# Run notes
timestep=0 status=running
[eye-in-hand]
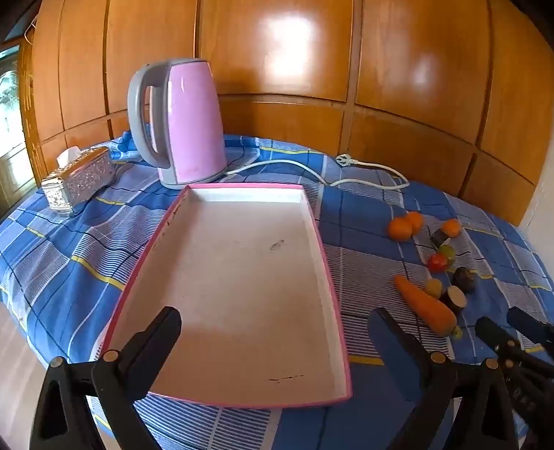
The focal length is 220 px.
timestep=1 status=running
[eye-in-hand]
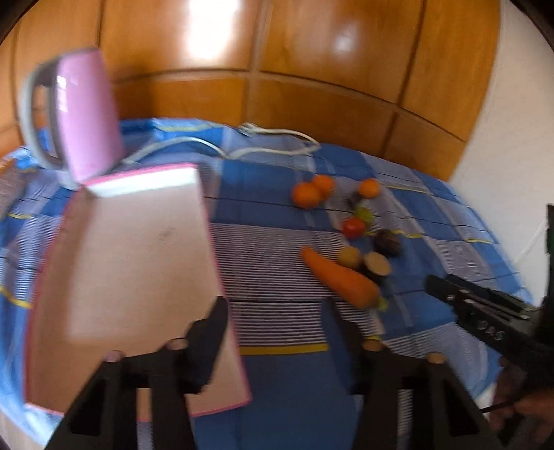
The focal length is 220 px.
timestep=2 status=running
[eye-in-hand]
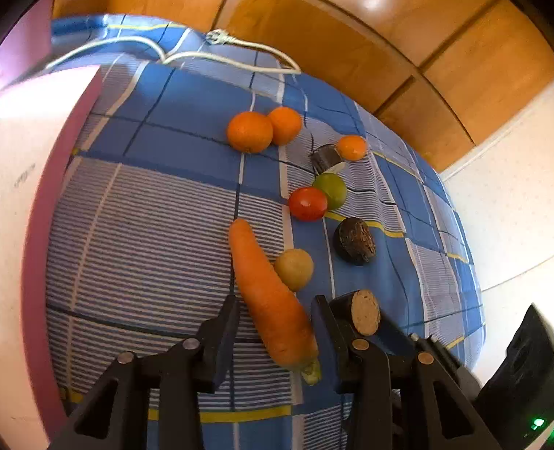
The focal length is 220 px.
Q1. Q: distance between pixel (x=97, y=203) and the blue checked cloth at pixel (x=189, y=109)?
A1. 124 millimeters

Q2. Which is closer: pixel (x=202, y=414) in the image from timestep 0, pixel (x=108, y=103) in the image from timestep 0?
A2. pixel (x=202, y=414) in the image from timestep 0

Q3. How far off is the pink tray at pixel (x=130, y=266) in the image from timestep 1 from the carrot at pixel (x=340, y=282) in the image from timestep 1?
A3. 211 millimeters

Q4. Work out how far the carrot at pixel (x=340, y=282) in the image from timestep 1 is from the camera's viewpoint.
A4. 207 millimeters

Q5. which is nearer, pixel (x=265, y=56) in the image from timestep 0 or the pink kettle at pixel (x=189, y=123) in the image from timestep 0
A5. the pink kettle at pixel (x=189, y=123) in the image from timestep 0

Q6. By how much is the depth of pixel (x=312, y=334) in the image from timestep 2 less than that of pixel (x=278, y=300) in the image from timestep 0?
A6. 96 millimeters

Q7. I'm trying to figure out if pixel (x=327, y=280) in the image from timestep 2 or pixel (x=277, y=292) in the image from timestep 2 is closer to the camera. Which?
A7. pixel (x=277, y=292) in the image from timestep 2

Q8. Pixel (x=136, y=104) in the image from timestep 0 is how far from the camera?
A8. 243 millimeters

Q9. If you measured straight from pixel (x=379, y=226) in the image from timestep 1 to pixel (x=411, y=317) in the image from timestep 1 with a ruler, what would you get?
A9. 164 millimeters

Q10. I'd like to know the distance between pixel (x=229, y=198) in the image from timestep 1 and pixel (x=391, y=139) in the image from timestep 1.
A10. 514 millimeters

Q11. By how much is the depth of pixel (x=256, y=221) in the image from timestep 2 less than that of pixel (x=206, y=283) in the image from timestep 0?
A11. 56 millimeters

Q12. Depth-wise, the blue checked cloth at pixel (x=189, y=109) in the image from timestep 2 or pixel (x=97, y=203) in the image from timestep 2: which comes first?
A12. pixel (x=97, y=203) in the image from timestep 2

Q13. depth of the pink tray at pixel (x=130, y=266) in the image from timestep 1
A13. 188 millimeters

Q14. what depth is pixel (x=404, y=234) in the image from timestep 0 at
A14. 292 millimeters

